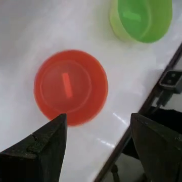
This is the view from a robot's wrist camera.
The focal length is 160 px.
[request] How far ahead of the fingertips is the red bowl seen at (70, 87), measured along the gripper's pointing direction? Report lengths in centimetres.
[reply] 19.8 centimetres
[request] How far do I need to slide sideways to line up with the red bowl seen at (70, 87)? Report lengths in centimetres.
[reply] 3.6 centimetres to the left
